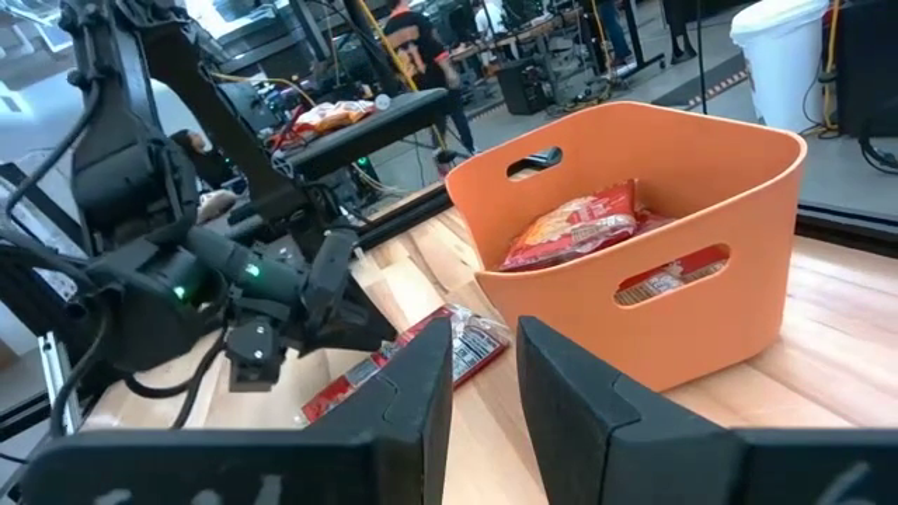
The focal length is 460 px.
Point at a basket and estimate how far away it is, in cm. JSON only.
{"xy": [730, 300], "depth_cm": 25.0}
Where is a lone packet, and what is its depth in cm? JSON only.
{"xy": [480, 349], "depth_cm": 37.2}
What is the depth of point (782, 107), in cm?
209.2
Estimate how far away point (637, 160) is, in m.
0.376
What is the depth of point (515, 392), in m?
0.323
